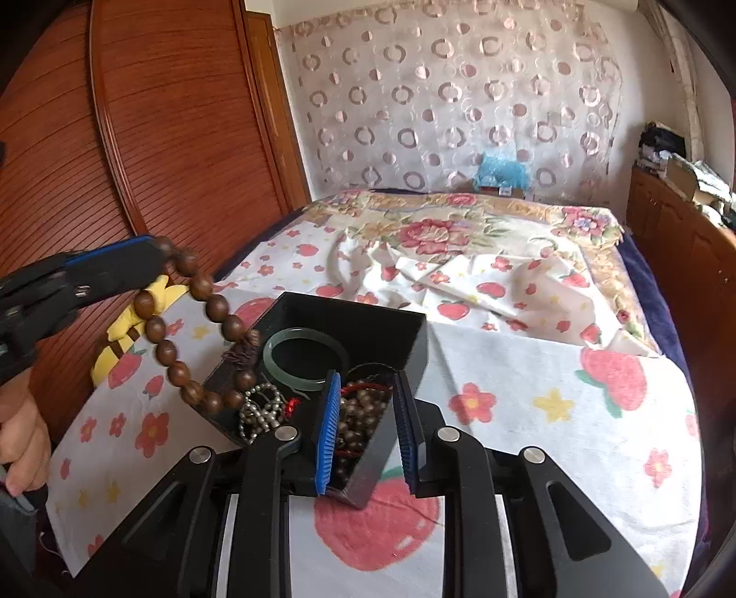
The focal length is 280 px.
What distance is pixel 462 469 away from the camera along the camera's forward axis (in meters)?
0.063

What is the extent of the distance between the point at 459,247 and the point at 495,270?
17.2cm

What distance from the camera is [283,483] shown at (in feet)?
0.208

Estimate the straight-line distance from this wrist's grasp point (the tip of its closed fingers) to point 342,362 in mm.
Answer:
106

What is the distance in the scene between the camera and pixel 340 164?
1993 mm

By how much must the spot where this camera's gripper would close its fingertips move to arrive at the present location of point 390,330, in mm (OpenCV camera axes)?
(16, -22, 75)

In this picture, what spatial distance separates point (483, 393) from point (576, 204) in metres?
1.956

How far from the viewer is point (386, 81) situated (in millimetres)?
1433

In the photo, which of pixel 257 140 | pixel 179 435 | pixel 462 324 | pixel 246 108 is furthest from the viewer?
pixel 257 140

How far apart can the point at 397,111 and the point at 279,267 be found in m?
1.476

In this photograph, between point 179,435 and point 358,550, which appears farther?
point 179,435

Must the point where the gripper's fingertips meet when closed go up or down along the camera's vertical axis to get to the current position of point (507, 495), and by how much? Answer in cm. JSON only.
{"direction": "down", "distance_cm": 1.7}

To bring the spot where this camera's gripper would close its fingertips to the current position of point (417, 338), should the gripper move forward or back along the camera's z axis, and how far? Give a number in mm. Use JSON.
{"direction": "forward", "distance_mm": 44}

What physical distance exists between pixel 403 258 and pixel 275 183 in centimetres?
77.5

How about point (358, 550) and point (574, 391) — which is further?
point (574, 391)

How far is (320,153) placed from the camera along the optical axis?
77.93 inches

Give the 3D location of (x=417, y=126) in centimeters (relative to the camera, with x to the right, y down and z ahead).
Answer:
(34.0, -122.9, 159.4)

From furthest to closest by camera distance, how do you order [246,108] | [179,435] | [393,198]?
[393,198] > [246,108] > [179,435]

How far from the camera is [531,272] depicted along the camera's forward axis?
2.200ft

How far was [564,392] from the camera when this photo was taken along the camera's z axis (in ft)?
0.574

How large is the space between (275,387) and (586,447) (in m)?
0.240

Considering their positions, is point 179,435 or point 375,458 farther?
point 179,435

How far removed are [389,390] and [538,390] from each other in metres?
0.118

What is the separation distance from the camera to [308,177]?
85.02 inches

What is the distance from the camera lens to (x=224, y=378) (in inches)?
7.49

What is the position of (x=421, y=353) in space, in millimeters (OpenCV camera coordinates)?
(37, 29, 187)

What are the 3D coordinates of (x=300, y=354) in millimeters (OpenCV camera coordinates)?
(-58, 39, 243)
